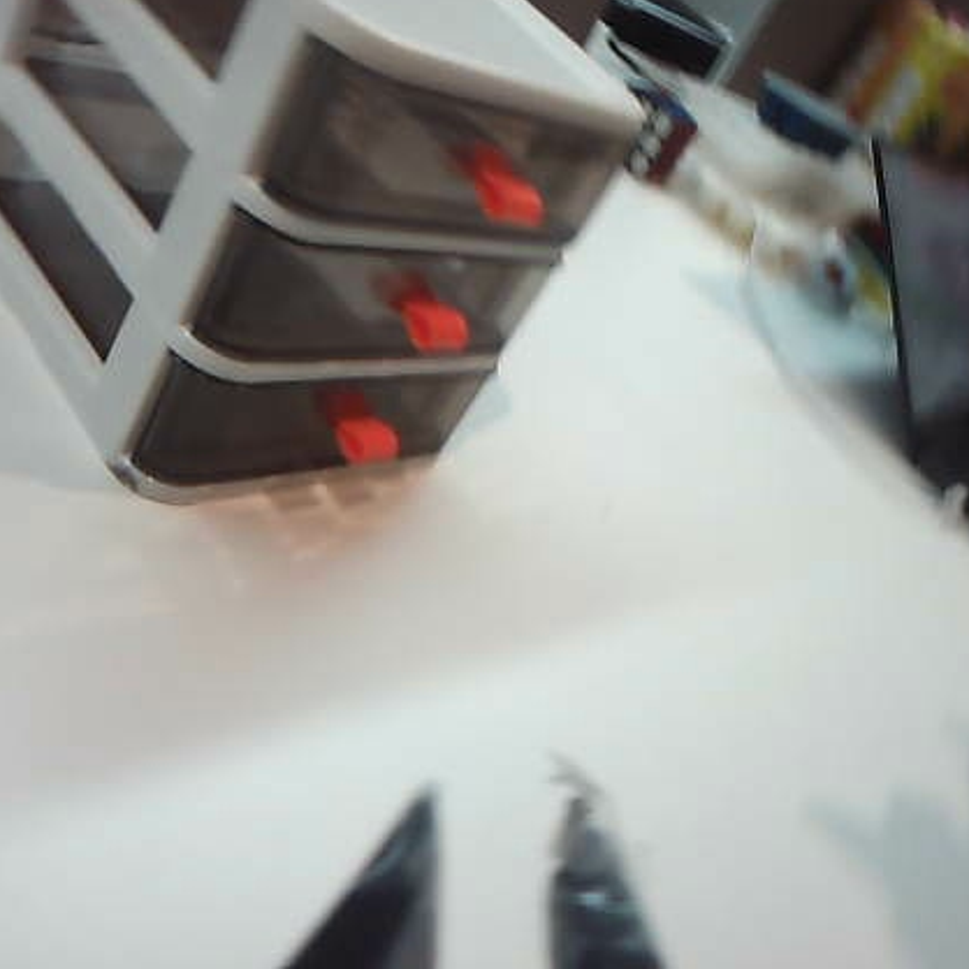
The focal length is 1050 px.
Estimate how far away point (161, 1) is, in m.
0.30
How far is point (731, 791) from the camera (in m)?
0.37
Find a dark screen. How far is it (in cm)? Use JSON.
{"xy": [944, 286], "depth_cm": 82.7}
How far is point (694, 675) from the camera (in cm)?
41.0
